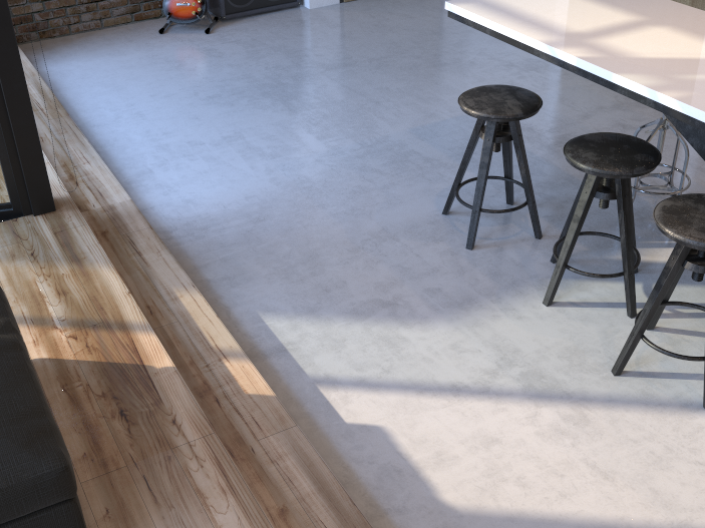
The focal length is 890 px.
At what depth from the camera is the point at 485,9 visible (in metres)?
3.96

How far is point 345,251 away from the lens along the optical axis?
3994 mm

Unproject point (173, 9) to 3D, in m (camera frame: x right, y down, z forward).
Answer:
(-1.33, -1.90, 6.59)

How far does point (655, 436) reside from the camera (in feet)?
9.79

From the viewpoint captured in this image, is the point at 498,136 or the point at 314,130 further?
the point at 314,130

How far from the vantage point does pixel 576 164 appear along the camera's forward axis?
3.31 metres

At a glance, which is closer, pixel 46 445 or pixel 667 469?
pixel 46 445

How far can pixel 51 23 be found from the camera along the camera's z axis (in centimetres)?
657

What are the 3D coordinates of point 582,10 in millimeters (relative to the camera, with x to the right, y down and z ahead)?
(996, -1102, 3903)

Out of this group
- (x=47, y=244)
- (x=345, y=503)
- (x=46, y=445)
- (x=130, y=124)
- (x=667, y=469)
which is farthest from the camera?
(x=130, y=124)

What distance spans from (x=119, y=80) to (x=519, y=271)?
10.8 feet

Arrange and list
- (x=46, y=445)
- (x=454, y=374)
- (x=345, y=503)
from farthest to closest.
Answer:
(x=454, y=374), (x=345, y=503), (x=46, y=445)

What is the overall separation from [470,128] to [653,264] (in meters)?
1.56

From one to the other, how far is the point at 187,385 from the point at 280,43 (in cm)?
386

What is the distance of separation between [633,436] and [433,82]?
3.22 m

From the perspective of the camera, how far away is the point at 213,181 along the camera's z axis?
4600 mm

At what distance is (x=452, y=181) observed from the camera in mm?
4535

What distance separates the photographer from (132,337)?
10.4 ft

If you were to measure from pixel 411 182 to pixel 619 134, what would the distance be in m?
1.28

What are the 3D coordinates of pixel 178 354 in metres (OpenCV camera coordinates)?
(-0.64, 0.33, 3.23)

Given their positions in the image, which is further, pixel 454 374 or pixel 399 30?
pixel 399 30

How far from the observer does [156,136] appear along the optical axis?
5.09m

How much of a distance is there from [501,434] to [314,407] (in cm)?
65
